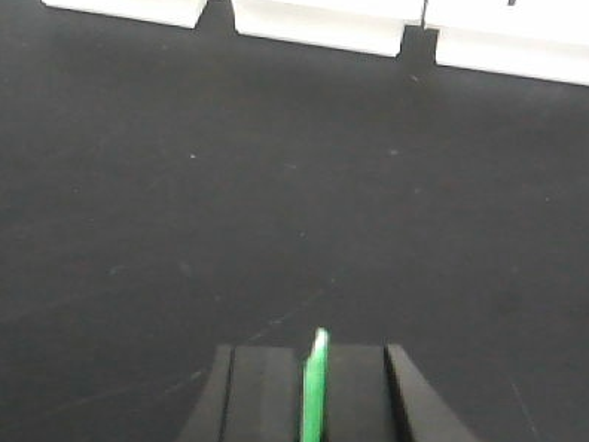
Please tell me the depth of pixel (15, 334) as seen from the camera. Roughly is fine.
16 inches

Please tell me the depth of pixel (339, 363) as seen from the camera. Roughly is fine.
4 inches

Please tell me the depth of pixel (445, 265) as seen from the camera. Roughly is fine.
17 inches

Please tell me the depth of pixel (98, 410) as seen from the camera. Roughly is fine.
15 inches

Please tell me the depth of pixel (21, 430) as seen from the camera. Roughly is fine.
15 inches

